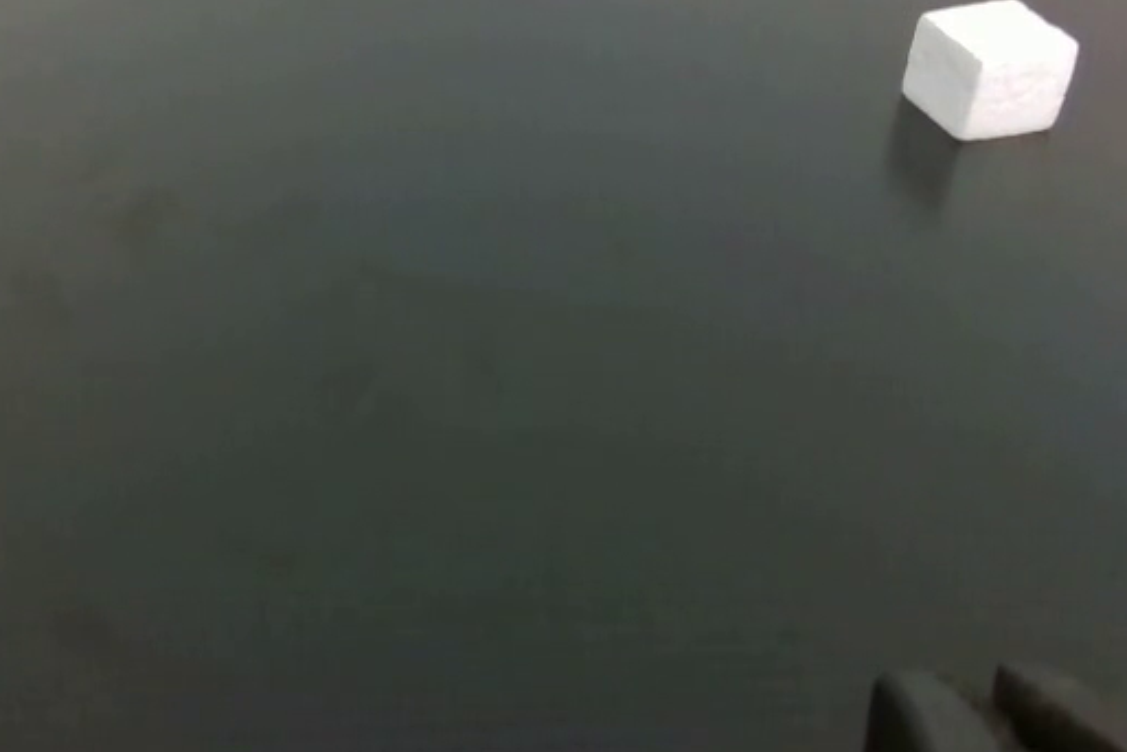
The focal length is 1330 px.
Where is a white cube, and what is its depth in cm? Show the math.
Pixel: (994, 66)
Endpoints: (981, 3), (998, 136)
Span in pixels = √((998 − 981)² + (136 − 3)²) = 134 px
Real span ≈ 4.3 cm
Depth = focal length × real span ÷ span in pixels = 1330 × 4.3 ÷ 134 = 42.7 cm
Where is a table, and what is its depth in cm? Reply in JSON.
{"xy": [308, 435], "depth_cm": 29.4}
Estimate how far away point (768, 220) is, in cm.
37.1
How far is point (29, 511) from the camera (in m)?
0.273
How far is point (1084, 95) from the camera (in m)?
0.435
